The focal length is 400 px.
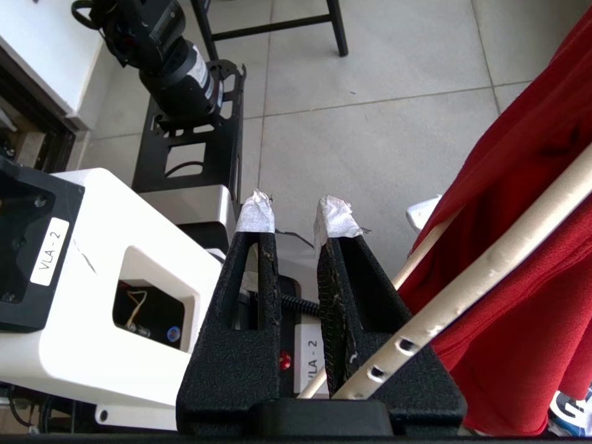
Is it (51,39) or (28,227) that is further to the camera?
(51,39)

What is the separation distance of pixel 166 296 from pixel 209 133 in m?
0.229

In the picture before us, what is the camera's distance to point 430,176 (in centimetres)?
96.7

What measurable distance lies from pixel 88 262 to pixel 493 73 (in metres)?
1.109

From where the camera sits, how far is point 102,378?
0.795 ft

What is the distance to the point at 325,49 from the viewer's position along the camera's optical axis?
1.219 meters

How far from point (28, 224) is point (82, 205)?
3.2cm

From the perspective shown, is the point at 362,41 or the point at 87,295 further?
the point at 362,41

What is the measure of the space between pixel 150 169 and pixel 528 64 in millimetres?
984

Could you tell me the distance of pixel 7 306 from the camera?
192 mm

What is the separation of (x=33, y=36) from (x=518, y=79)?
51.78 inches

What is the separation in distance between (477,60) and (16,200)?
3.759 ft

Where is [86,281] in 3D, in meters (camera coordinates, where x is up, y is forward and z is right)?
(-0.037, 0.234, -0.129)

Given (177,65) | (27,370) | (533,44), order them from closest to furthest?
(27,370) < (177,65) < (533,44)

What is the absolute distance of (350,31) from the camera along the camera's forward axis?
48.37 inches

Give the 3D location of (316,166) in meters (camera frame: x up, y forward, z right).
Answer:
(0.145, 1.045, 0.049)

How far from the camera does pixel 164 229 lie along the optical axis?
13.12 inches

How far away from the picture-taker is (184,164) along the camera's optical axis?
539mm

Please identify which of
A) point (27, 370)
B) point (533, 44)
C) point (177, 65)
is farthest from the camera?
point (533, 44)

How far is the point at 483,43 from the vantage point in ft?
3.622

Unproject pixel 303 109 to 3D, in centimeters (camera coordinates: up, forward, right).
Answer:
(31.9, 113.7, 1.7)

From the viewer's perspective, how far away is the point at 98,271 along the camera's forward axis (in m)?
0.245

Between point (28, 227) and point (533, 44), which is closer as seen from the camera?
point (28, 227)
